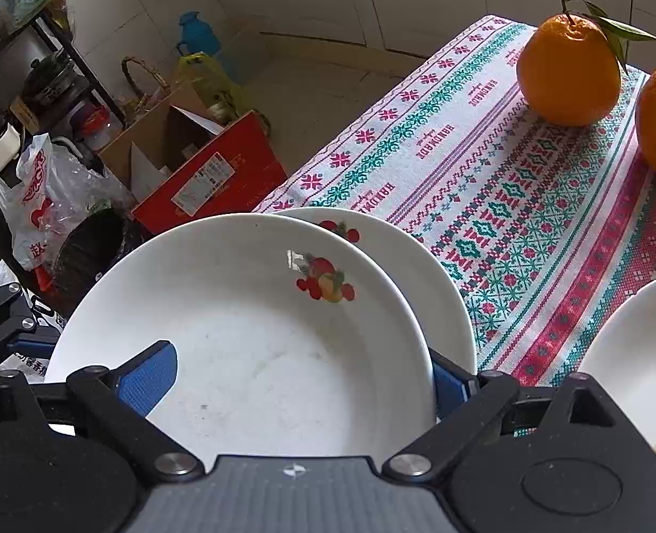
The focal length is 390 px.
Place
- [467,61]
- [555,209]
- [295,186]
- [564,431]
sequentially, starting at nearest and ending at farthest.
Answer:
[564,431] → [555,209] → [295,186] → [467,61]

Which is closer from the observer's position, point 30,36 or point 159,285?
point 159,285

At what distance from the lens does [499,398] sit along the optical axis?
81 mm

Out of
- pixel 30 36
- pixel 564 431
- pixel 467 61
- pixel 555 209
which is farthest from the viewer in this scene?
pixel 30 36

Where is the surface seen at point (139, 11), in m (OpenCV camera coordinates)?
(-0.739, -1.034, 1.230)

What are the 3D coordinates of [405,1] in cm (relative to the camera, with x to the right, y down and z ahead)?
(23.9, -74.9, 93.8)

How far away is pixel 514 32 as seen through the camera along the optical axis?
0.313 metres

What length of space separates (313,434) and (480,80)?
0.963 feet

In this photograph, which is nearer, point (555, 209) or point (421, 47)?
point (555, 209)

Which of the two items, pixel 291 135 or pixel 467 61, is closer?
pixel 467 61

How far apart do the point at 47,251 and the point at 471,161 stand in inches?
45.34

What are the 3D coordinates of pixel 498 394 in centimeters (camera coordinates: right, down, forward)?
(4.0, 2.9, 8.3)

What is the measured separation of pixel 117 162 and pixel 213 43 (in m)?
0.773

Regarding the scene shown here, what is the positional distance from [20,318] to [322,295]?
16.8 cm

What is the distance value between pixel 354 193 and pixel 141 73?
1.461 meters

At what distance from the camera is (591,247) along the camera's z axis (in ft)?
0.645

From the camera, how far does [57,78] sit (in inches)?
39.68

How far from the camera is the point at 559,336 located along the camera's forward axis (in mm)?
180

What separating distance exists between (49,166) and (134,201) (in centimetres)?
28.5

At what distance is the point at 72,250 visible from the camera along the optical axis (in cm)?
84.9

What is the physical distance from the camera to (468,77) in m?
0.291

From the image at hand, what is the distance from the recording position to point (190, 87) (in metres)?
0.906

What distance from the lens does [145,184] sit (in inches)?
33.01
